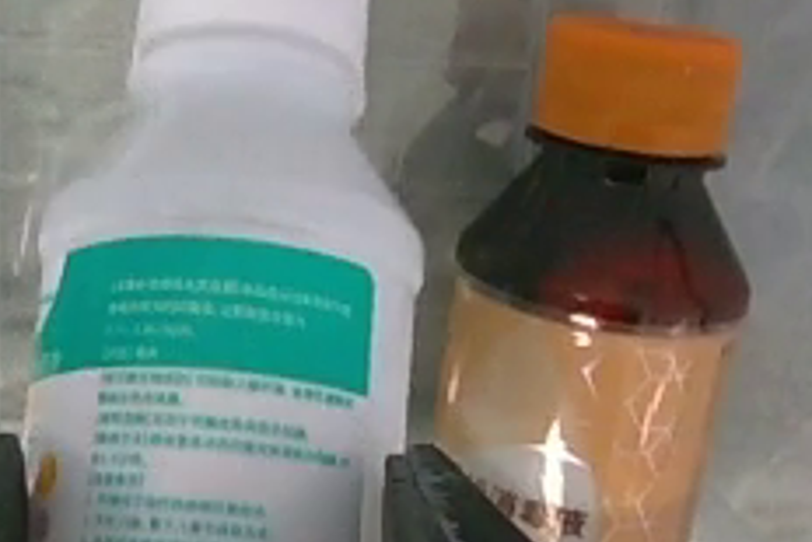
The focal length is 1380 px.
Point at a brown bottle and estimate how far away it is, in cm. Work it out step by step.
Pixel: (607, 358)
Edge pixels: (461, 276), (733, 341)
Span in pixels = √((733 - 461)² + (341 - 276)²) = 280 px
Physical span ≈ 4.1 cm
Depth = focal length · physical span / span in pixels = 1380 · 4.1 / 280 = 20.2 cm
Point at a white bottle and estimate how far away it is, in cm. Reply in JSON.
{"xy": [211, 340], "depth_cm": 15.0}
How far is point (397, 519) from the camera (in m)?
0.133
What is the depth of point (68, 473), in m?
0.150
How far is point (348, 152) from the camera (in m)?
0.169
